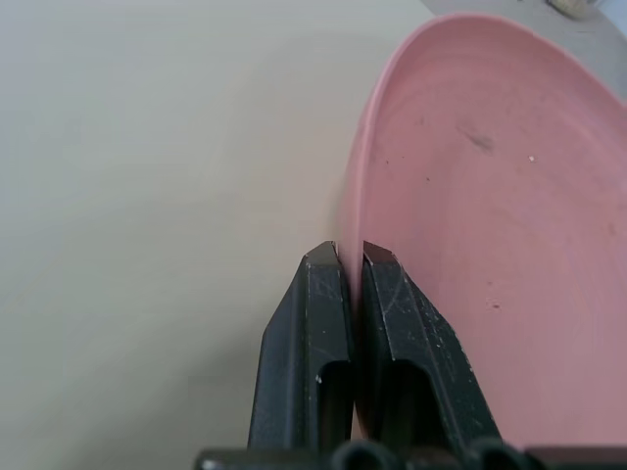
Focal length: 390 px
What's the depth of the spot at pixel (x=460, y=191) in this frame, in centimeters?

Depth: 14.2 cm.

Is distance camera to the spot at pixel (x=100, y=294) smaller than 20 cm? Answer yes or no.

yes

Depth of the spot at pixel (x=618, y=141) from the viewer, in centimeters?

Looks like 17.6 cm.

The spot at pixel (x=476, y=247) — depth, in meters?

It's 0.134 m away.

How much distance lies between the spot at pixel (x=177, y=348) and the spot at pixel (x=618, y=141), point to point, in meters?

I get 0.206 m.

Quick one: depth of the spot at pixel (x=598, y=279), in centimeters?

Estimated at 16.5 cm.

